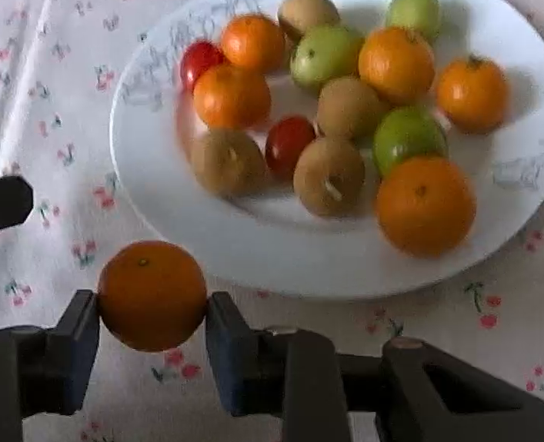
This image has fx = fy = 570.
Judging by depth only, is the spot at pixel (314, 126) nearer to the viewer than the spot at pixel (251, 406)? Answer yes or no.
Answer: no
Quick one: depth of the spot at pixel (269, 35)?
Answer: 252 millimeters
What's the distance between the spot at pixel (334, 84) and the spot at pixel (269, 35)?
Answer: 46 millimeters
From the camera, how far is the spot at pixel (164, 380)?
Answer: 197 millimeters
